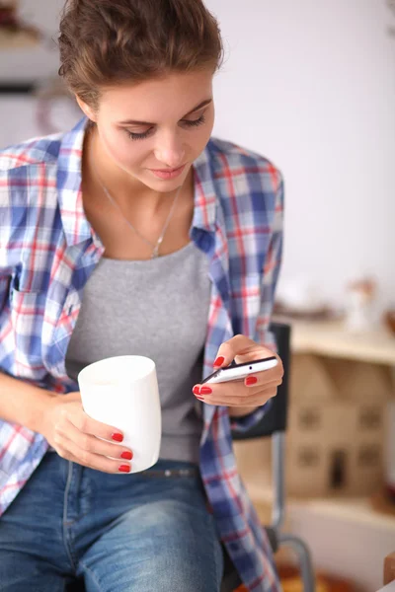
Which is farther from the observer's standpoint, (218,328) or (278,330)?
(278,330)

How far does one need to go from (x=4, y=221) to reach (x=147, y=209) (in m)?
0.24

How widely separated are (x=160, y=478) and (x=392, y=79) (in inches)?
61.3

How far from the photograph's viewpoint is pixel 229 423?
1.26m

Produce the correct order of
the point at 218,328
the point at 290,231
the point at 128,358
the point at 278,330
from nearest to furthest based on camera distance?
the point at 128,358 → the point at 218,328 → the point at 278,330 → the point at 290,231

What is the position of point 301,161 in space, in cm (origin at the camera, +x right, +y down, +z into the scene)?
(34, -44, 242)

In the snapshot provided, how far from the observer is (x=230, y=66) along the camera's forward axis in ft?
7.94

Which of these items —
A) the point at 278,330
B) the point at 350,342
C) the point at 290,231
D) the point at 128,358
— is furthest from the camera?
the point at 290,231

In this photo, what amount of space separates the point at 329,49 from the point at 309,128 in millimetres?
247

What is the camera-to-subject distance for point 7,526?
1100mm

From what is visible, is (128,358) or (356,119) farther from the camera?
(356,119)

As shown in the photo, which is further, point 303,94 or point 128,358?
point 303,94

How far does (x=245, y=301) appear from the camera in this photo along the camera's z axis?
1234 mm

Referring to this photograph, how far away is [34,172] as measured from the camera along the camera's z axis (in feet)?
3.72

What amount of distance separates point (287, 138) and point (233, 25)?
0.40 metres

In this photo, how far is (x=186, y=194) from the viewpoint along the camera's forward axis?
126 cm

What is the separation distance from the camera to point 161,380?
1.18 m

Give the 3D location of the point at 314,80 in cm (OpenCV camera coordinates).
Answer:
(37, -68, 235)

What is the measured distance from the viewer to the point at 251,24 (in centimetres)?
238

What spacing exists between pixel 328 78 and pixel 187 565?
5.69 ft

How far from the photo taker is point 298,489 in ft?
7.55

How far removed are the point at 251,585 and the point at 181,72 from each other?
817 millimetres

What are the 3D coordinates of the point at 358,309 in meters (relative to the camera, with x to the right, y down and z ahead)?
(0.49, 0.04, 2.23)
